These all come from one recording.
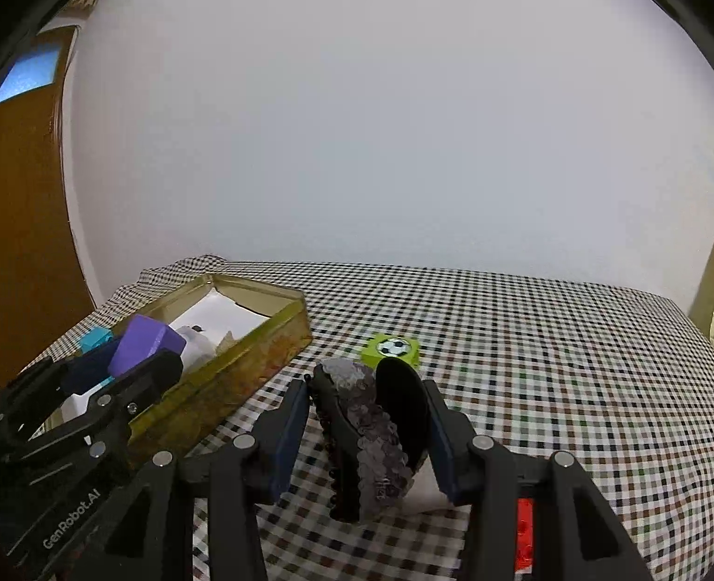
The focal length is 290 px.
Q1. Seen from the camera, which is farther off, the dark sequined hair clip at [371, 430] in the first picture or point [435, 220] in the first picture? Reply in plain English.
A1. Of the dark sequined hair clip at [371, 430] in the first picture and point [435, 220] in the first picture, the one farther from the camera is point [435, 220] in the first picture.

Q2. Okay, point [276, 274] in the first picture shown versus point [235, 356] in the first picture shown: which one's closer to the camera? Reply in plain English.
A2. Out of point [276, 274] in the first picture shown and point [235, 356] in the first picture shown, closest to the camera is point [235, 356] in the first picture shown.

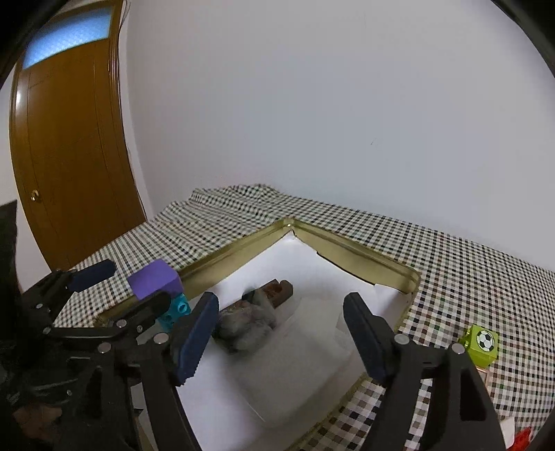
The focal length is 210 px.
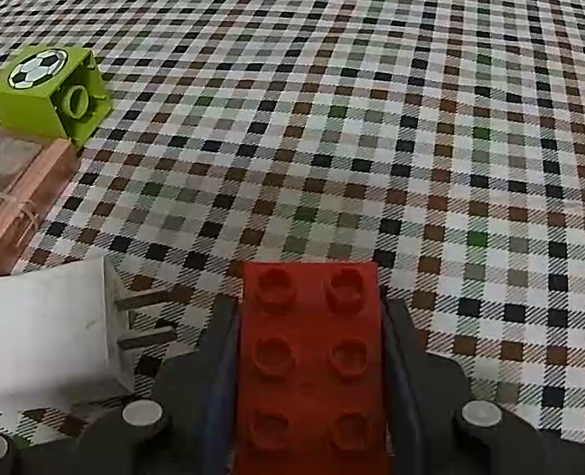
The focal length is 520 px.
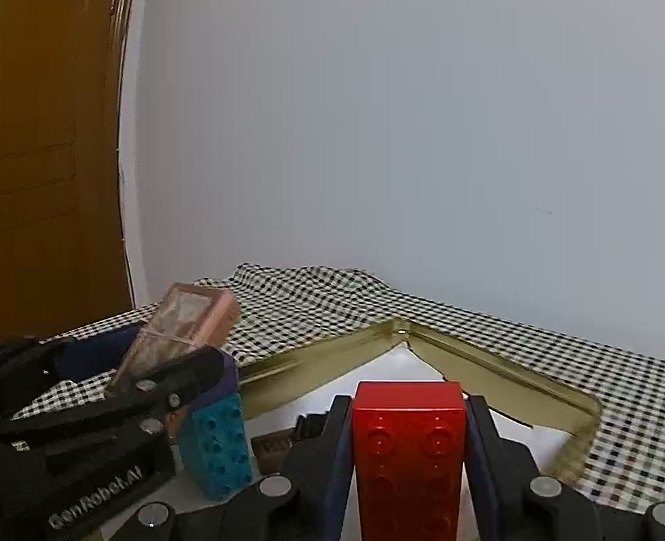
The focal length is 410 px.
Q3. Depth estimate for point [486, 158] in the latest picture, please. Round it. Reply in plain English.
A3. Seen from the camera, point [486, 158] in the latest picture lies at a depth of 19 in.

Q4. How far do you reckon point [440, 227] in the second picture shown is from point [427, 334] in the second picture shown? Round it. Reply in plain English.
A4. In the real scene, point [440, 227] in the second picture shown and point [427, 334] in the second picture shown are separated by 10 in, point to point.

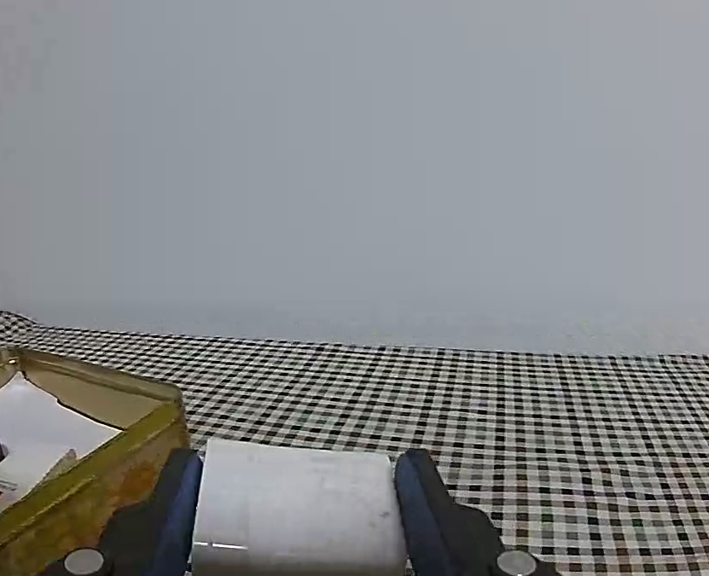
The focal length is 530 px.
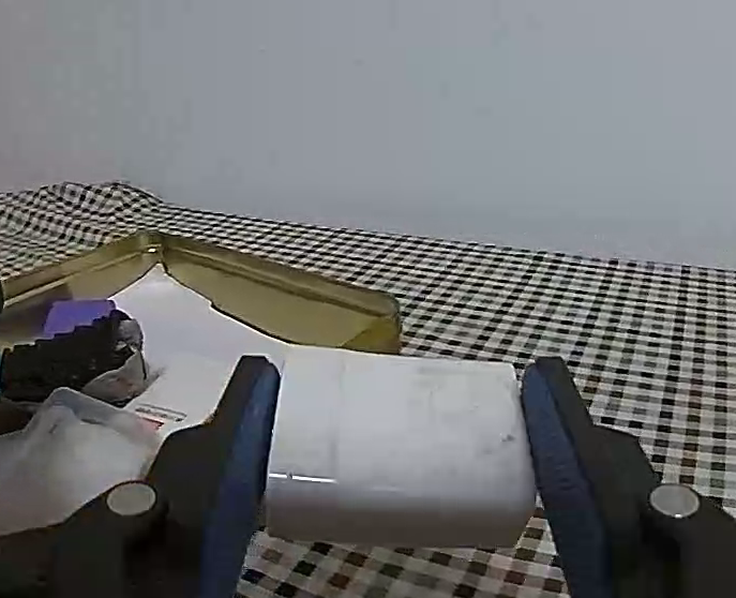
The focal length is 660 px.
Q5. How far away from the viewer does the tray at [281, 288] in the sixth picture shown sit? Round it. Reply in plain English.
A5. The depth of the tray at [281, 288] in the sixth picture shown is 14 in.

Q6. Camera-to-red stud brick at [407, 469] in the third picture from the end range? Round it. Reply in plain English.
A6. In camera coordinates, the red stud brick at [407, 469] in the third picture from the end has a depth of 4 in.

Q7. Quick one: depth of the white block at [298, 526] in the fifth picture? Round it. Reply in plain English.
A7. The white block at [298, 526] in the fifth picture appears at a camera distance of 4 in.

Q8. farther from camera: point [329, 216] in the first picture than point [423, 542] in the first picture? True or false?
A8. true

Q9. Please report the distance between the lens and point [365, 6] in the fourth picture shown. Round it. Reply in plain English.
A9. The depth at point [365, 6] in the fourth picture shown is 22 in.

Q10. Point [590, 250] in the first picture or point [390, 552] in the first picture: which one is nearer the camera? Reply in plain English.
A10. Looking at point [590, 250] in the first picture and point [390, 552] in the first picture, the camera sits closer to point [390, 552] in the first picture.

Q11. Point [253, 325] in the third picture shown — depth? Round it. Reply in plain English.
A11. Point [253, 325] in the third picture shown is at a depth of 4 in.

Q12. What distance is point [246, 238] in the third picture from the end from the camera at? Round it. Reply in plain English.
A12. From the lens, point [246, 238] in the third picture from the end is about 37 in away.

